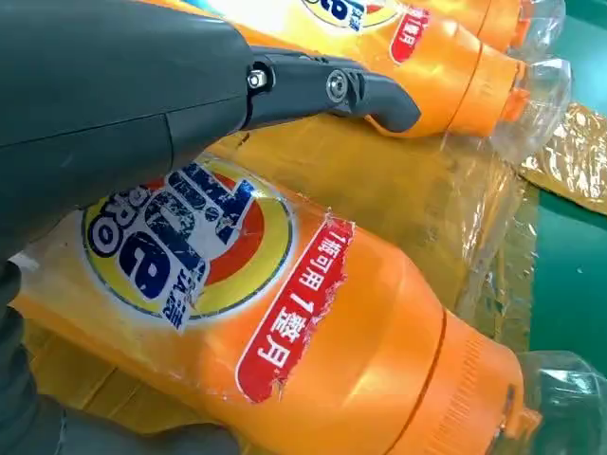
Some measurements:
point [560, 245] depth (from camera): 18.9 centimetres.
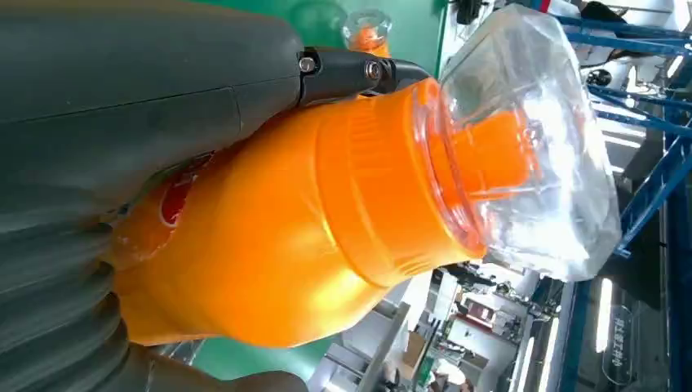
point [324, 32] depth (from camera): 39.2 centimetres.
